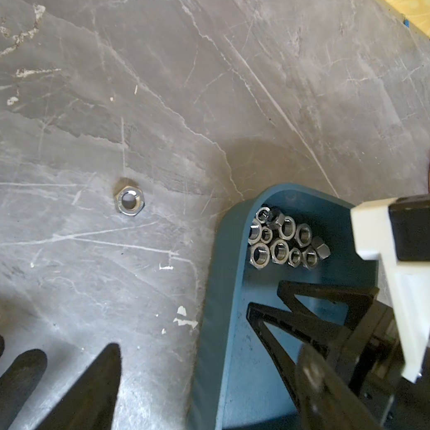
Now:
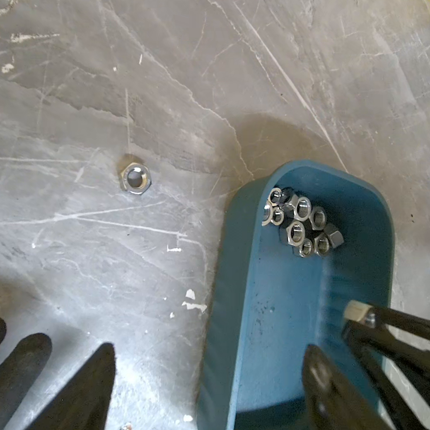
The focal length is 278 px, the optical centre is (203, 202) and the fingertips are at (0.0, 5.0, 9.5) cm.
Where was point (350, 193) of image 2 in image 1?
[335, 212]
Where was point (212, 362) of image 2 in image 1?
[202, 377]
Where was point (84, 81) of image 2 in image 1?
[83, 111]
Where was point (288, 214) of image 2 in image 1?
[275, 232]
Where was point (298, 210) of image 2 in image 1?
[283, 229]
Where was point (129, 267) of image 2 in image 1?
[122, 285]
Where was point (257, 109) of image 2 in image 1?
[246, 134]
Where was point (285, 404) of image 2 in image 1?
[274, 421]
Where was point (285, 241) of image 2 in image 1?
[270, 258]
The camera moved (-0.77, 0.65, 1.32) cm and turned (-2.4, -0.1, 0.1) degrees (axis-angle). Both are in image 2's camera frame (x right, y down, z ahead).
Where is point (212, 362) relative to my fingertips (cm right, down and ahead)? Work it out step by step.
In image 1: (202, 377)
Lens distortion: small
With the camera's turn undone = (202, 377) rotated by (2.4, 0.1, -0.1) degrees = (203, 361)
Disparity in x = 203 - 212 = -9 px, too small to triangulate
Estimated depth ≈ 21.6 cm
Right of the camera ≈ 0.7 cm
Down from the camera ≈ 11.6 cm
Offset = (right, down, depth) - fingertips = (0.7, 11.6, 21.6) - (0.0, 5.0, 9.5) = (0.7, 6.6, 12.1) cm
Between the fingers? no
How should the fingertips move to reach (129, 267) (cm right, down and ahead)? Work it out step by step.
In image 1: (122, 285)
Lens distortion: small
With the camera's turn undone = (122, 285) rotated by (2.4, 0.1, -0.1) degrees = (124, 273)
Disparity in y = 273 - 267 = 6 px, too small to triangulate
Estimated depth ≈ 21.2 cm
Right of the camera ≈ -5.7 cm
Down from the camera ≈ 4.6 cm
Offset = (right, down, depth) - fingertips = (-5.7, 4.6, 21.2) - (0.0, 5.0, 9.5) = (-5.7, -0.4, 11.7) cm
Between the fingers? no
